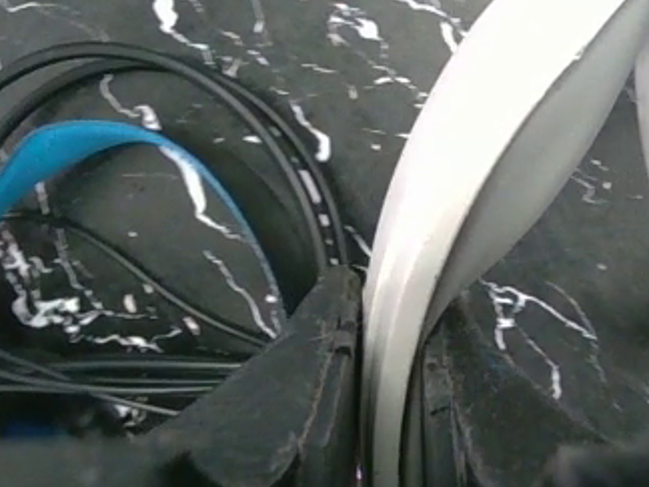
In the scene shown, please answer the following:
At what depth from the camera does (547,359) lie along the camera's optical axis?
32.0cm

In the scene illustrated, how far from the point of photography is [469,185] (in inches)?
3.93

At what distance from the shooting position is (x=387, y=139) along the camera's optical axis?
321 mm

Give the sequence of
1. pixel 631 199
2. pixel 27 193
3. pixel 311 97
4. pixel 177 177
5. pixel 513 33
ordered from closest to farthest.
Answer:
pixel 513 33 → pixel 631 199 → pixel 311 97 → pixel 177 177 → pixel 27 193

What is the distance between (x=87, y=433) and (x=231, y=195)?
114mm

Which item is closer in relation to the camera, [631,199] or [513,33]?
[513,33]

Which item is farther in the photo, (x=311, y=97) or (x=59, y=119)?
(x=59, y=119)

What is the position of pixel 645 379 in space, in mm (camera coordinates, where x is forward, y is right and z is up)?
(310, 117, -50)

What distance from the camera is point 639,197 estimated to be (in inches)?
11.67

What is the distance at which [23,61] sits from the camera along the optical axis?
0.350 m

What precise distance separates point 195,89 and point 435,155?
25.2cm

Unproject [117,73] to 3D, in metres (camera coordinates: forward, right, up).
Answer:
(0.351, -0.082, 0.068)

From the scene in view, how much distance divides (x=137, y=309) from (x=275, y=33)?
129 mm

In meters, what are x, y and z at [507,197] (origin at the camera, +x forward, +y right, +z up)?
(0.105, 0.023, 0.006)

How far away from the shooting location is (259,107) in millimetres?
331

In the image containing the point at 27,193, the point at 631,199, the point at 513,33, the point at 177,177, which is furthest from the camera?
the point at 27,193

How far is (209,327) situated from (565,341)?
142mm

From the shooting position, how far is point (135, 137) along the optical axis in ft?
1.012

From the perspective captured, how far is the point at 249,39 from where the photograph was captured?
330 millimetres

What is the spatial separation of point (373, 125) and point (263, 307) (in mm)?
85

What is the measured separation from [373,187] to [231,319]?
8.2 cm

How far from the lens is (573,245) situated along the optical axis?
30.8 cm

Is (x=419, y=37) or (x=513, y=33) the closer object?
(x=513, y=33)
